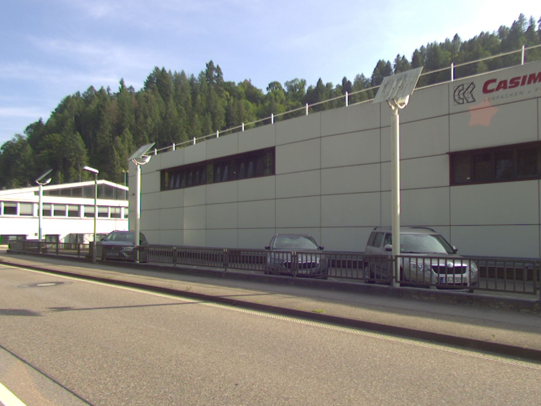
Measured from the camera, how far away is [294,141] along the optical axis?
67.3ft

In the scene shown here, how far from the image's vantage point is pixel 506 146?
13535mm

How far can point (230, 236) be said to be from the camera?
935 inches

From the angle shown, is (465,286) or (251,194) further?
(251,194)

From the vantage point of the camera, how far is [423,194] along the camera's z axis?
52.1ft

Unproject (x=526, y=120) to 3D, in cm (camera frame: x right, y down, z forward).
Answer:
(858, -271, 1337)

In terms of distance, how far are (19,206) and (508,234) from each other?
39832mm

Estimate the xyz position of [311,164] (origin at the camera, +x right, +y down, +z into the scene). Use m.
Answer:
(1.98, -1.77, 19.67)

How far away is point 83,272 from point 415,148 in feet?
41.9

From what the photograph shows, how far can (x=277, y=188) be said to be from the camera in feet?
69.7

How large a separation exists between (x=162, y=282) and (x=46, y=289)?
2.86 meters

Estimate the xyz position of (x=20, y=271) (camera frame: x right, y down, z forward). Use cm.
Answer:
(-929, 250, 1637)

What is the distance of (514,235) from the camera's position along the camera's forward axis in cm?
1343

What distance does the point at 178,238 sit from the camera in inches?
1115

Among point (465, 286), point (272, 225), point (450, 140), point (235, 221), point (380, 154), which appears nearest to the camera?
point (465, 286)

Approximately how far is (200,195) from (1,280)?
1362 centimetres

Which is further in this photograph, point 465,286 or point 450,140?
point 450,140

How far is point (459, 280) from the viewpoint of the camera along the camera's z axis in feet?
27.6

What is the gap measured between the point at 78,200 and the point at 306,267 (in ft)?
127

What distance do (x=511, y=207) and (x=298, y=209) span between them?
31.2ft

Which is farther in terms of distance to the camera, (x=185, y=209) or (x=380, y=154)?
(x=185, y=209)

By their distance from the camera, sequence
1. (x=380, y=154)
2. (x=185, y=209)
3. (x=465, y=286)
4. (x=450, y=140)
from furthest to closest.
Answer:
1. (x=185, y=209)
2. (x=380, y=154)
3. (x=450, y=140)
4. (x=465, y=286)

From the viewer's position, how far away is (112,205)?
4493cm
